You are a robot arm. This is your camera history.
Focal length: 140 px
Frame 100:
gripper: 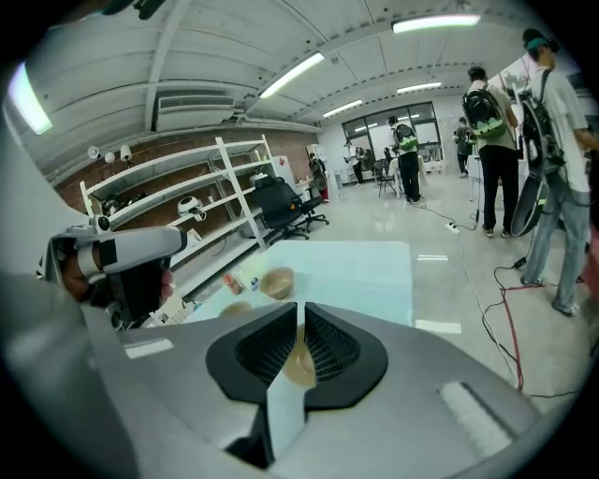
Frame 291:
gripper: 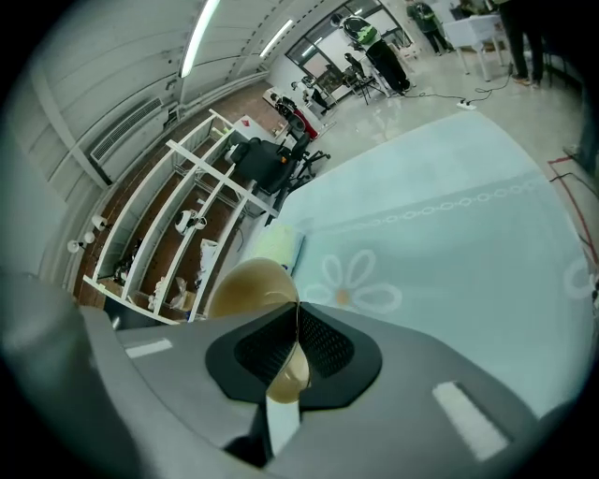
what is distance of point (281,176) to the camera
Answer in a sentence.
Point (281,176) sits about 5.6 ft away.
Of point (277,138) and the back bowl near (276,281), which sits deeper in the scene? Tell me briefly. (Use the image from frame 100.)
Looks like point (277,138).
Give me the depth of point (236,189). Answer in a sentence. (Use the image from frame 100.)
It's about 6.9 ft away.
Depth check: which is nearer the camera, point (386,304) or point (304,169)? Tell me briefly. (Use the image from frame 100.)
Looks like point (386,304).
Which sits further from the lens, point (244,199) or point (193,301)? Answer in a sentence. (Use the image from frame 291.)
Point (244,199) is more distant.
